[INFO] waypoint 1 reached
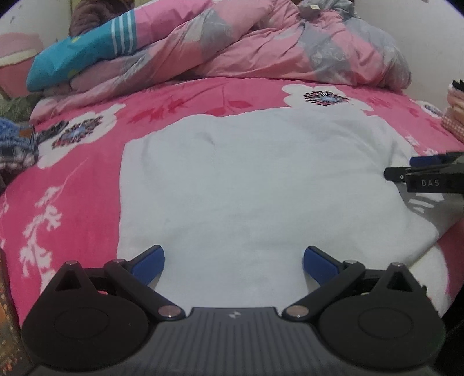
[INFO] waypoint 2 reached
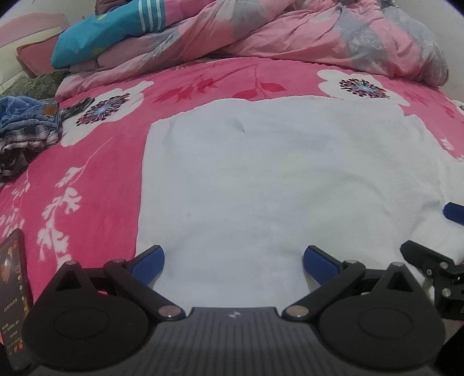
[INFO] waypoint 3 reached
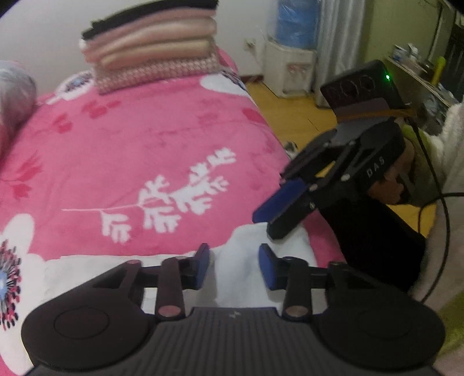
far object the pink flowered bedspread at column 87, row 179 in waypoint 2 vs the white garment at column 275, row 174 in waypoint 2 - The pink flowered bedspread.
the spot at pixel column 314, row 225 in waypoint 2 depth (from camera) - 15.3 centimetres.
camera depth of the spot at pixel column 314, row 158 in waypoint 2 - 19.4 centimetres.
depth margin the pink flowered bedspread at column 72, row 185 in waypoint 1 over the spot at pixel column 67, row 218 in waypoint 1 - 4.3 centimetres.
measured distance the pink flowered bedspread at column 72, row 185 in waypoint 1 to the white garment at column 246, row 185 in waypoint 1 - 22.2 centimetres.
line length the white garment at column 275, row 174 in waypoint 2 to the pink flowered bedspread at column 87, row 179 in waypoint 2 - 21.7 centimetres.
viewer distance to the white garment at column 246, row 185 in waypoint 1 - 19.4 centimetres.
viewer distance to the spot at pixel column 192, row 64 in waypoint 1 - 56.5 centimetres.
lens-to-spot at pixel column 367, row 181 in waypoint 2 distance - 17.3 centimetres.
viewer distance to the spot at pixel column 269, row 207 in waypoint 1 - 17.7 centimetres.
